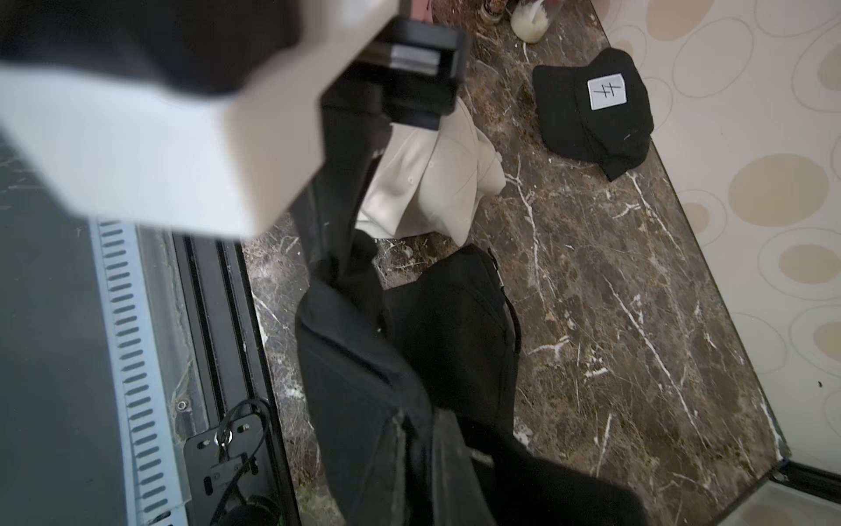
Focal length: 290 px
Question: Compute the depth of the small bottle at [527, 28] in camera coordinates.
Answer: 50.4 centimetres

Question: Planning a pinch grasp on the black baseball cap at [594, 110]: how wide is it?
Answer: 17.4 centimetres

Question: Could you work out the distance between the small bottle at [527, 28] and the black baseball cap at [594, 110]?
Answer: 18.0 centimetres

